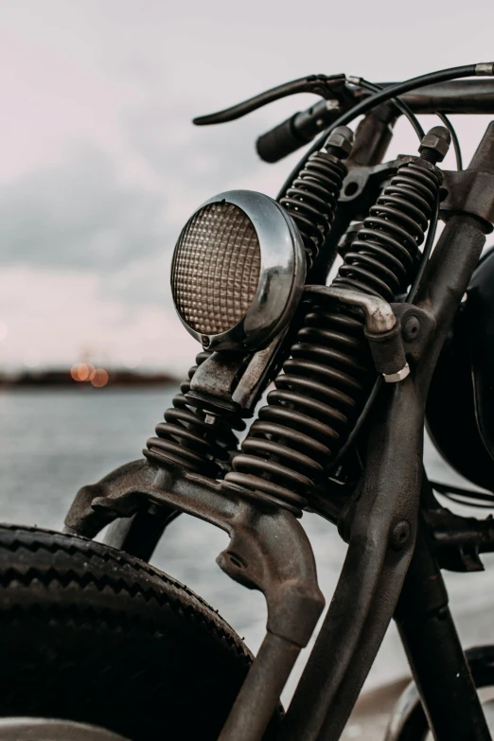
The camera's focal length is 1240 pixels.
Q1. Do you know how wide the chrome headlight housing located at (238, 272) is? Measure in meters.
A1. about 0.141 meters

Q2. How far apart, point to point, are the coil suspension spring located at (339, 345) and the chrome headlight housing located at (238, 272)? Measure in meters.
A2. about 0.117 meters

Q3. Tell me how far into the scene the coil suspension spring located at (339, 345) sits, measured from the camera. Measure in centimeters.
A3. about 111.7 centimeters

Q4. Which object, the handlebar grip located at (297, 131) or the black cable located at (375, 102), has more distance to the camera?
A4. the handlebar grip

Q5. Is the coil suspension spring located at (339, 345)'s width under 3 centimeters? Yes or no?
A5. no

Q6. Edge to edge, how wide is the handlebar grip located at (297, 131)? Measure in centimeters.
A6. about 3.5 centimeters

